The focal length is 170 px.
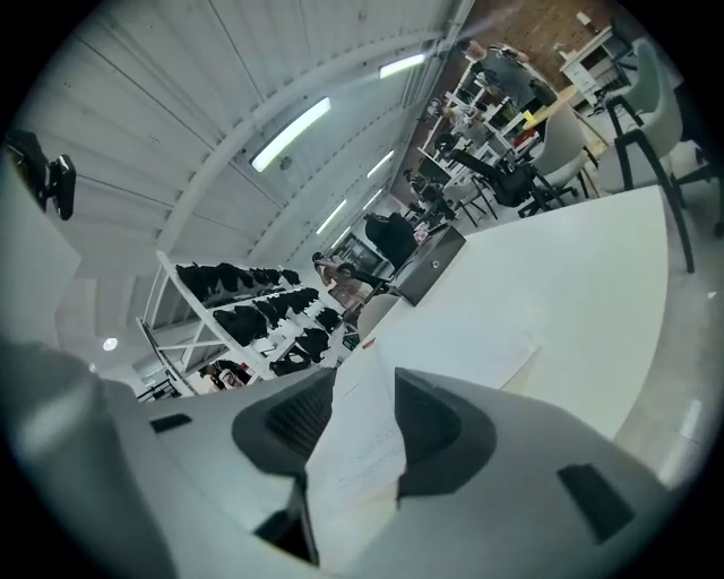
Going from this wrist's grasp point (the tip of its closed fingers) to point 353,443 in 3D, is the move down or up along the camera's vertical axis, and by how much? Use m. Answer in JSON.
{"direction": "down", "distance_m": 0.207}

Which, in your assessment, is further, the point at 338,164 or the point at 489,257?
the point at 338,164

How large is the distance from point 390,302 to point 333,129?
3170mm

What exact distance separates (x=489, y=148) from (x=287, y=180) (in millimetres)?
3071

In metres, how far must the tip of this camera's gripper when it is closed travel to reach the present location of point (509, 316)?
0.199

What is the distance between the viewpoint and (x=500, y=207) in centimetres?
185.9

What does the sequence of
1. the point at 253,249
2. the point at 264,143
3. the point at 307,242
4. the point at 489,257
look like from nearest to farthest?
the point at 489,257 < the point at 264,143 < the point at 253,249 < the point at 307,242

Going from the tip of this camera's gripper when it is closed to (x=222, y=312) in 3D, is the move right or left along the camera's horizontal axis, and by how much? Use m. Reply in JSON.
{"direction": "left", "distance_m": 0.740}

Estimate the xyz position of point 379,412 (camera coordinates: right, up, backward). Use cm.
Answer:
(2.9, -20.3, -24.0)

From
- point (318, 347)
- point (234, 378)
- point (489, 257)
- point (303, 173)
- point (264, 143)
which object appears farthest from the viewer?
point (303, 173)

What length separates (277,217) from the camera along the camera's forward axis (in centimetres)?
303.7

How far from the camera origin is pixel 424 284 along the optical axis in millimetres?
433

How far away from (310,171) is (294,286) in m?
2.215

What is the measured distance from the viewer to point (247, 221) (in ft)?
7.723

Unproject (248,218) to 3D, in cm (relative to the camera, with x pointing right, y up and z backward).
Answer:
(-182.4, 109.7, -234.9)

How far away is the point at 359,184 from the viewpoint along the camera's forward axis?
4314 mm

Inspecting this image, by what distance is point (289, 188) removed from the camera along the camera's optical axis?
8.727ft

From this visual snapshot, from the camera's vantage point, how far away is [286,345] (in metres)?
1.033

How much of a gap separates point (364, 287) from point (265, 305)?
1.669 meters

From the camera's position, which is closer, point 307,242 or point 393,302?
point 393,302

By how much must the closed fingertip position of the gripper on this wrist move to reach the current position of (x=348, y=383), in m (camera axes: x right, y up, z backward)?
(-0.028, -0.216, -0.329)

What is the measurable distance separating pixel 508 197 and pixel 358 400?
1.615m

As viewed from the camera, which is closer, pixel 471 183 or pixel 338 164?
pixel 471 183

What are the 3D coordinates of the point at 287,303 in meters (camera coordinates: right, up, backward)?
(-0.676, -0.154, -1.488)

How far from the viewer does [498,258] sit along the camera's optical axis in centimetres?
25.6

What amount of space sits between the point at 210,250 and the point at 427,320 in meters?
2.999

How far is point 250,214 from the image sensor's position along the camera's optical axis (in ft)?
7.599
